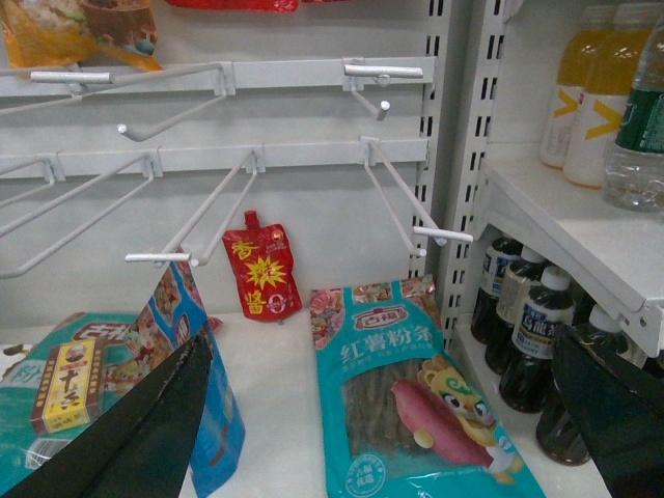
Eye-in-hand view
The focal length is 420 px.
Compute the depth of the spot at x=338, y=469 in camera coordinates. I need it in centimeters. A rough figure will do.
It's 42 centimeters away.

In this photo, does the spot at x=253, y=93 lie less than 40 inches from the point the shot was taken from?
yes

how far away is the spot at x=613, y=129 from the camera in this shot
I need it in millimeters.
429 millimeters.

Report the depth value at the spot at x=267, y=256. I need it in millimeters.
622 millimeters, roughly.

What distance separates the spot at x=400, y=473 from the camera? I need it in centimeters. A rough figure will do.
Roughly 39 centimeters from the viewpoint.

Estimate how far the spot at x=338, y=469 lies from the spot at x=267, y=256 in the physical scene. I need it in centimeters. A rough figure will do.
32 centimeters

